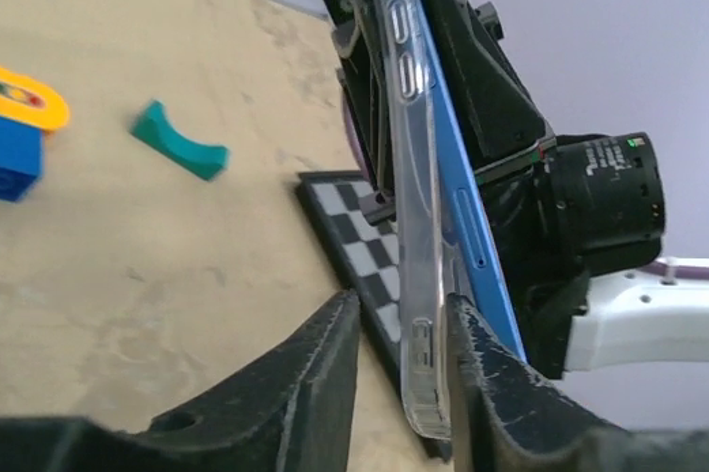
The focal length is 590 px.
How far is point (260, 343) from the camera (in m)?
0.463
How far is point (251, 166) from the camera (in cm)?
56.8
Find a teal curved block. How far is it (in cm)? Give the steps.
Pixel: (200, 157)
Opposite edges: (140, 114), (221, 169)
Size in pixels = √((221 − 140)² + (169 − 114)²) = 98 px
Actual size ≈ 7.6 cm
Depth = focal length × actual size / size in pixels = 590 × 7.6 / 98 = 45.8 cm
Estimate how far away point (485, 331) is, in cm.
11.4
